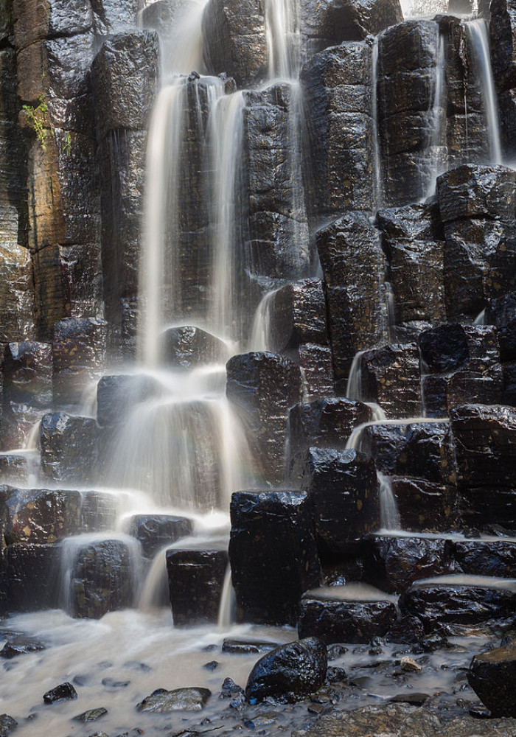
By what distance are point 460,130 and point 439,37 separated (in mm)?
1625

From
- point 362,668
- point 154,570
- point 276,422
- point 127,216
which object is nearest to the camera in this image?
point 362,668

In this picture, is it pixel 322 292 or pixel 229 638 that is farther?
pixel 322 292

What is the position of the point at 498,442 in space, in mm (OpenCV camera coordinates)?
(2025, 623, 5527)

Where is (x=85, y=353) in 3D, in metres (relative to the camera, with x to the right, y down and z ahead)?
(-2.51, -0.22, 9.57)

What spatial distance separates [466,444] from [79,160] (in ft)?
29.0

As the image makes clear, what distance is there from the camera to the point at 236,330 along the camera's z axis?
10.2m

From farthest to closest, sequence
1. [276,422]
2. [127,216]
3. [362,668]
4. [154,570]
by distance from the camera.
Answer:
[127,216]
[276,422]
[154,570]
[362,668]

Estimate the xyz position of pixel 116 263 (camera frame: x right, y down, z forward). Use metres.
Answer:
(-2.37, -1.76, 11.02)

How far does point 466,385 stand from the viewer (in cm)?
707

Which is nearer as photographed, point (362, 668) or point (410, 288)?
point (362, 668)

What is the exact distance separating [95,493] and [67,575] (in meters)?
1.12

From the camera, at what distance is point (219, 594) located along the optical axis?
16.0ft

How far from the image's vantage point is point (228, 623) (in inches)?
187

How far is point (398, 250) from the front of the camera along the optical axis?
9.21 meters

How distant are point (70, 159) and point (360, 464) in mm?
8808

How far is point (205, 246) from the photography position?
35.8ft

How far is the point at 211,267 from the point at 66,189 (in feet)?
9.78

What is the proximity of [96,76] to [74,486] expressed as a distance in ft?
24.5

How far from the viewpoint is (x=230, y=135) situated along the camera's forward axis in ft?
35.8

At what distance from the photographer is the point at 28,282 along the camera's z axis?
11320mm

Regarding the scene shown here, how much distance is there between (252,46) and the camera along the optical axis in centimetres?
1201

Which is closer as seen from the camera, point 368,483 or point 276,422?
point 368,483
